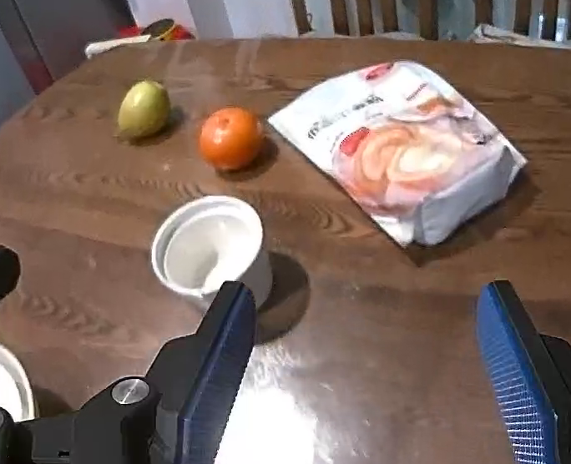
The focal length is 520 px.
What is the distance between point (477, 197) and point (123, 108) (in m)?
0.378

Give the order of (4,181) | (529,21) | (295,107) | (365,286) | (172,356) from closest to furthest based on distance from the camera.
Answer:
(172,356), (365,286), (295,107), (4,181), (529,21)

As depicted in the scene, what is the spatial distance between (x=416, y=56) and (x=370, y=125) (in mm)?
174

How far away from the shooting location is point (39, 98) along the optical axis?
0.687 metres

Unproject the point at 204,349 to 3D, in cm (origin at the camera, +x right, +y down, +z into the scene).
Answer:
(-1.6, 2.3, 9.9)

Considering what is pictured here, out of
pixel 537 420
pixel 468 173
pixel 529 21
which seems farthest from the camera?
pixel 529 21

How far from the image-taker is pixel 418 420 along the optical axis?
31.7cm

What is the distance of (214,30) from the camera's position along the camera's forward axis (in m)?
1.569

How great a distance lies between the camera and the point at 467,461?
29.1 centimetres

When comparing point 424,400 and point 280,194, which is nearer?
point 424,400

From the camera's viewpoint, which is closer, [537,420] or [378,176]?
[537,420]

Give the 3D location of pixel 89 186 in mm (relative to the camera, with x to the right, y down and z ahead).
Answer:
(-215, -44, 535)

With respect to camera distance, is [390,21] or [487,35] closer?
[487,35]

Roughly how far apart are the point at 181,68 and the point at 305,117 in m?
0.234

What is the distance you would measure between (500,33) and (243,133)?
0.883 metres

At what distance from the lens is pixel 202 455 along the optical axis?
0.085 m

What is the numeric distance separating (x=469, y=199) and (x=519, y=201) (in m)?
0.068

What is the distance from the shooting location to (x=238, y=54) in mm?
626

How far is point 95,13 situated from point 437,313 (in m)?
1.454

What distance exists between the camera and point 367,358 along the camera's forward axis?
0.353m

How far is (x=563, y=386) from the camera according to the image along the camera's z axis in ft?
0.257

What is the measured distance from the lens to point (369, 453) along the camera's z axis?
1.023 feet

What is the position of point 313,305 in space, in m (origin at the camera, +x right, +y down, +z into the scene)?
(0.020, 0.056, 0.390)
